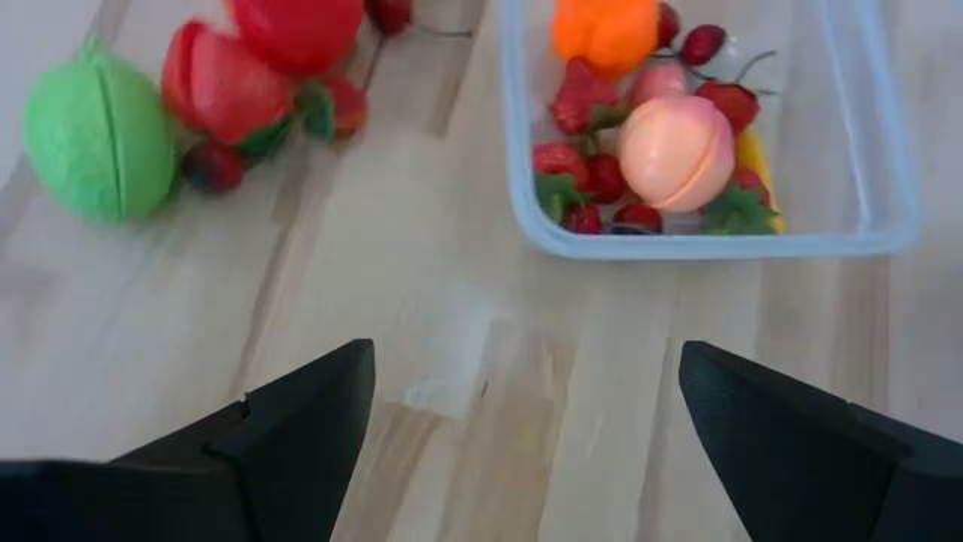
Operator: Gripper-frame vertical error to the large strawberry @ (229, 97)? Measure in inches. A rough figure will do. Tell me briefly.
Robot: Shift 2 inches up.
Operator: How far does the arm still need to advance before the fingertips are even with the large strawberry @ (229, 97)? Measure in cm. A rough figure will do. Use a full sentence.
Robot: In the gripper's forward direction, the gap from the tips to the large strawberry @ (229, 97) measures 11 centimeters.
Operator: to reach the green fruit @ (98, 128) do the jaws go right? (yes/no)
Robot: No
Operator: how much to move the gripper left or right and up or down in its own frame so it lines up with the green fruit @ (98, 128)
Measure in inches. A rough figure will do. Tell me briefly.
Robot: Move the gripper 6 inches left and 2 inches up.
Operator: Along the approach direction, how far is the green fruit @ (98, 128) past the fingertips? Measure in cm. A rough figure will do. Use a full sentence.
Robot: Along the tool axis, the green fruit @ (98, 128) sits beyond the tool tip by 9 centimeters.
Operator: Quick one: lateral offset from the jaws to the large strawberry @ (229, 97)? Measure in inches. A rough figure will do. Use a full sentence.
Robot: The arm's lateral step to align the jaws with the large strawberry @ (229, 97) is 5 inches left.
